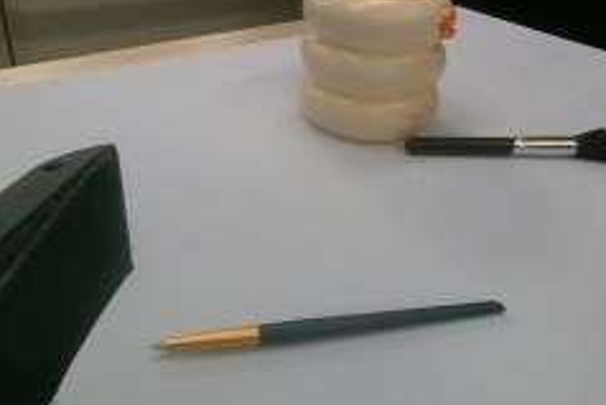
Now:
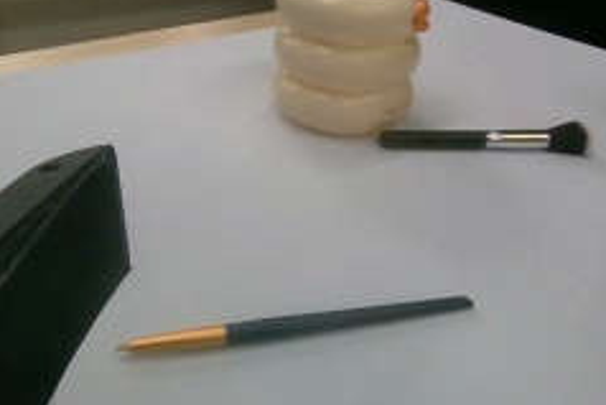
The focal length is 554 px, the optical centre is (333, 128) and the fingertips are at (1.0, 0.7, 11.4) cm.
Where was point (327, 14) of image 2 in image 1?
[354, 20]
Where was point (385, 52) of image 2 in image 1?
[412, 58]
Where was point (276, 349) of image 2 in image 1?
[308, 350]
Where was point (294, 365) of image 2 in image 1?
[326, 366]
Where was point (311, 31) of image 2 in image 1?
[339, 38]
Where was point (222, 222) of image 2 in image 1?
[248, 225]
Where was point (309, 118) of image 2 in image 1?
[335, 124]
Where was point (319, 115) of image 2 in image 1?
[345, 121]
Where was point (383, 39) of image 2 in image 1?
[409, 45]
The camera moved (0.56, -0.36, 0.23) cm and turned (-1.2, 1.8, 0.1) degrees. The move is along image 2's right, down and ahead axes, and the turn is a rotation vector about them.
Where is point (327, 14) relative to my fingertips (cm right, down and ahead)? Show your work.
Match in image 1: (354, 20)
Lens distortion: small
Corrected for the turn = (354, 20) rotated by (1.2, -1.8, -0.1) degrees = (336, 8)
Disparity in x = 336 - 327 = 9 px, too small to triangulate
Estimated depth ~ 34.2 cm
Right of the camera = (x - centre x) * depth / focal length = (327 - 333) * 34.2 / 554 = -0.4 cm
Down from the camera = (y - centre y) * depth / focal length = (14 - 128) * 34.2 / 554 = -7.0 cm
From the fingertips = (right, down, depth) - fingertips = (-0.4, -7.0, 34.2) - (1.0, 0.7, 11.4) = (-1.4, -7.7, 22.8) cm
If I closed now, would that point be between the fingertips? no
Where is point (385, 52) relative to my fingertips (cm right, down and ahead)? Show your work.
Match in image 1: (412, 58)
Lens distortion: small
Corrected for the turn = (412, 58) rotated by (1.2, -1.8, -0.1) degrees = (394, 46)
Disparity in x = 394 - 385 = 9 px, too small to triangulate
Estimated depth ~ 35.6 cm
Right of the camera = (x - centre x) * depth / focal length = (385 - 333) * 35.6 / 554 = 3.3 cm
Down from the camera = (y - centre y) * depth / focal length = (52 - 128) * 35.6 / 554 = -4.9 cm
From the fingertips = (right, down, depth) - fingertips = (3.3, -4.9, 35.6) - (1.0, 0.7, 11.4) = (2.3, -5.6, 24.2) cm
If I closed now, would that point be between the fingertips? no
